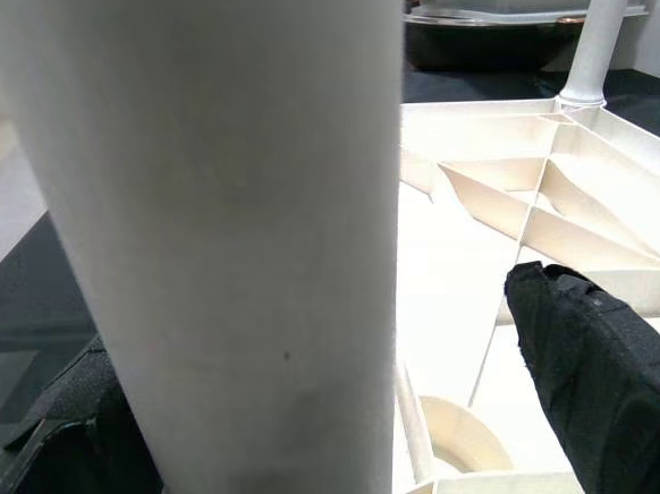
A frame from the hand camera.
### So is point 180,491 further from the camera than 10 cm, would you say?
nope

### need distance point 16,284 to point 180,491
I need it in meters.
About 0.267 m apart.

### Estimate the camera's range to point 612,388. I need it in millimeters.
67 mm or so.

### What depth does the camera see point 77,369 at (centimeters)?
6.9 cm, roughly.

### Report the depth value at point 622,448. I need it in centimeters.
Point 622,448 sits about 6.6 cm away.

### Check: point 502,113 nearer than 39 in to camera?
yep

